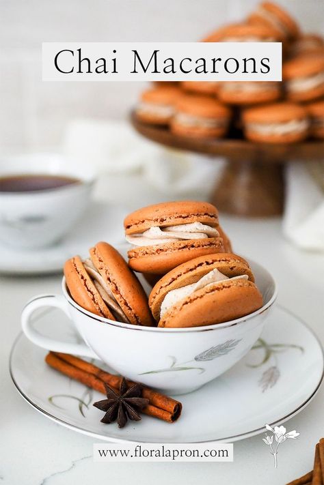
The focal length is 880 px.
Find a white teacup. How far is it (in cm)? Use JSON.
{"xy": [159, 345], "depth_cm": 38.2}
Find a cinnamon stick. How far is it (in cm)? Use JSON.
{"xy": [112, 382], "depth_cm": 41.4}
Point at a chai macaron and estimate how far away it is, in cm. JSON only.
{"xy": [206, 292], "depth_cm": 37.4}
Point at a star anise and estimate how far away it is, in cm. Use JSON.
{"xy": [122, 404], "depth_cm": 38.9}
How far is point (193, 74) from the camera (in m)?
0.398
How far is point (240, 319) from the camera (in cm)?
38.5
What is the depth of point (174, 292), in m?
0.384
